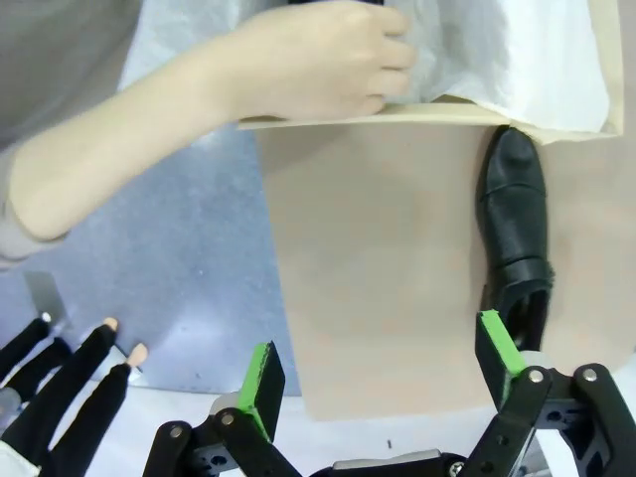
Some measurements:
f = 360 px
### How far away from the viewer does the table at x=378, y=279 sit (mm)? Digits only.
431

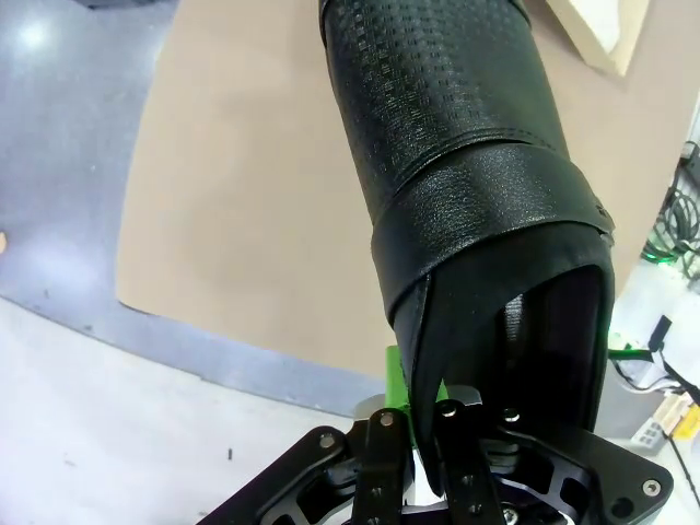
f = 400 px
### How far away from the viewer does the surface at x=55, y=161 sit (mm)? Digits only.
1156

